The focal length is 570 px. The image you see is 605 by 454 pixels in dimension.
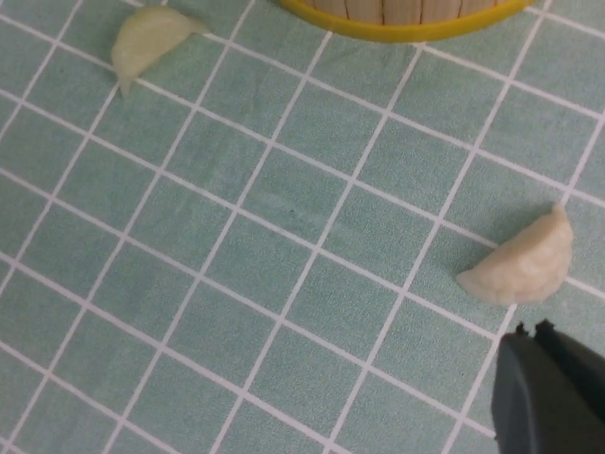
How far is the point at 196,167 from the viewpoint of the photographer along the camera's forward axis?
0.990ft

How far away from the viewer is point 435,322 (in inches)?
10.58

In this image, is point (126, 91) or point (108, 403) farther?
point (126, 91)

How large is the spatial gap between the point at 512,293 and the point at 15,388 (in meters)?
0.247

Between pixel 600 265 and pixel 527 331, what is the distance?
47 mm

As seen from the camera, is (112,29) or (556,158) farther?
(112,29)

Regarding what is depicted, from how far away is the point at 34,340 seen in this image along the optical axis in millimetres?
295

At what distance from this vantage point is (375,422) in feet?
0.864

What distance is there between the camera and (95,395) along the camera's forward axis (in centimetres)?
28.4

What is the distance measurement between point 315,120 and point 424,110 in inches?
2.19

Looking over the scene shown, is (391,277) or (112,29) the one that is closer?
(391,277)

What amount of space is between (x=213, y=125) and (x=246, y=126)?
1.8cm

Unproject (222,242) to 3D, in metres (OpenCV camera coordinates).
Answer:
(-0.041, 0.008, 0.291)

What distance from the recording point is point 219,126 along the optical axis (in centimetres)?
30.5

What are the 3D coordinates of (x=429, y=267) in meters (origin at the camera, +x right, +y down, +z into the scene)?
(0.061, 0.019, 0.274)

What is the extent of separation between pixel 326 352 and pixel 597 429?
19.7 cm

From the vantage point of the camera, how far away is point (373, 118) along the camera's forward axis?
11.55 inches

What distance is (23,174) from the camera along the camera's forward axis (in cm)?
31.6

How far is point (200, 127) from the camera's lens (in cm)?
30.6

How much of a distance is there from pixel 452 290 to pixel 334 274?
2.24 inches

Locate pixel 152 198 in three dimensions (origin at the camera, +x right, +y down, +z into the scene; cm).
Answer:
(-7.9, -1.5, 30.2)
